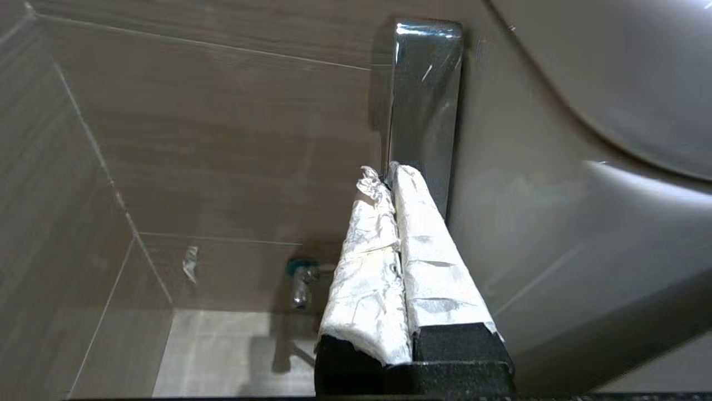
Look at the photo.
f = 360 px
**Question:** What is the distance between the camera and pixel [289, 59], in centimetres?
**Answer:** approx. 31.1 cm

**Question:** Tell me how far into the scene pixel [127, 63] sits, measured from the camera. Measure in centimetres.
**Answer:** approx. 30.7 cm

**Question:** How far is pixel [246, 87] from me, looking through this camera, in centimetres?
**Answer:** approx. 33.0 cm

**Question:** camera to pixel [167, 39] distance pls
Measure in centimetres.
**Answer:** approx. 29.3 cm

